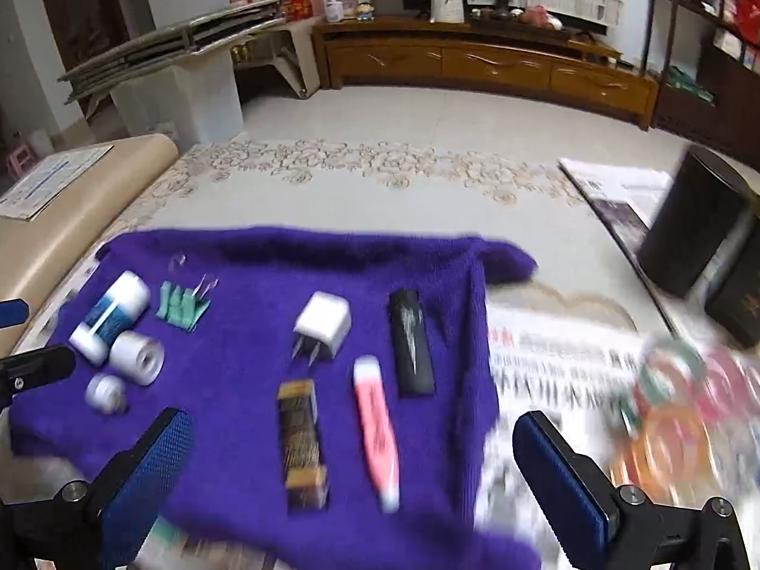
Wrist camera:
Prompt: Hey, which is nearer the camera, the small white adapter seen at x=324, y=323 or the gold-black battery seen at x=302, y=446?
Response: the gold-black battery

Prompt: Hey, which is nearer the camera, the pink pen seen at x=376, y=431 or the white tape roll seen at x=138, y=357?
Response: the pink pen

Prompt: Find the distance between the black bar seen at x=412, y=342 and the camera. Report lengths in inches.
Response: around 9.1 inches

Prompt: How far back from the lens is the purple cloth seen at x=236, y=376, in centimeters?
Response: around 24.0 centimeters

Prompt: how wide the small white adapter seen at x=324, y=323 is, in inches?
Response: around 1.2 inches

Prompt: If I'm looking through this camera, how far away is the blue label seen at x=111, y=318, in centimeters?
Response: around 25.2 centimeters

